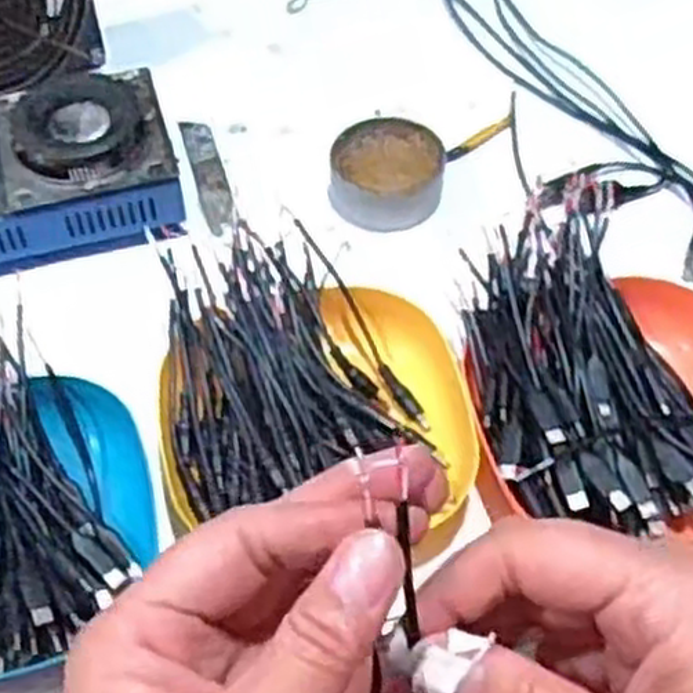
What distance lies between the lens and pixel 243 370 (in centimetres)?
47.5

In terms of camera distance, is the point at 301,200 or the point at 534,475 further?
the point at 301,200

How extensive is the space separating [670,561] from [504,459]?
0.201m

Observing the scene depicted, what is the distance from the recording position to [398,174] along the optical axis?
55.9cm

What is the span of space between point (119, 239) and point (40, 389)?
108mm

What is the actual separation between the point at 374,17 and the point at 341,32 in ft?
0.085

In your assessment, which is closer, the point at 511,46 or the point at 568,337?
the point at 568,337

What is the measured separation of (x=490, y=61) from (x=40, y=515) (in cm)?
39.2

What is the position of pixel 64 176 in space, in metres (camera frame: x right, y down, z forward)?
(-0.149, -0.090, 0.538)

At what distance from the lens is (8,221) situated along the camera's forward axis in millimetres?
528

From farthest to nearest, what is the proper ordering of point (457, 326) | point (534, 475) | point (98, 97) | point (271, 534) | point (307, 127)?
point (307, 127)
point (98, 97)
point (457, 326)
point (534, 475)
point (271, 534)

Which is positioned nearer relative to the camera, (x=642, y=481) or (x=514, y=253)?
(x=642, y=481)

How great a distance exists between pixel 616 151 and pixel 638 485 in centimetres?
23.7

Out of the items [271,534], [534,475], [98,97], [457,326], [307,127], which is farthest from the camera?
[307,127]

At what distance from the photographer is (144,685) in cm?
22.7

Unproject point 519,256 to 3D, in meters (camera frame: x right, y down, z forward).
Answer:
(0.083, -0.043, 0.498)

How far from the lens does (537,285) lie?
1.602 ft

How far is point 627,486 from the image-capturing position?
439 millimetres

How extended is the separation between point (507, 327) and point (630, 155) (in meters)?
0.182

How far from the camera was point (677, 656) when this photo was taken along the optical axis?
230 mm

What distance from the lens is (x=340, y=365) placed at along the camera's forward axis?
490mm

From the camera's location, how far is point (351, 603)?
0.235 metres

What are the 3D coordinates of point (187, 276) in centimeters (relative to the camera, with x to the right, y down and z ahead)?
(-7.8, -3.4, 50.0)
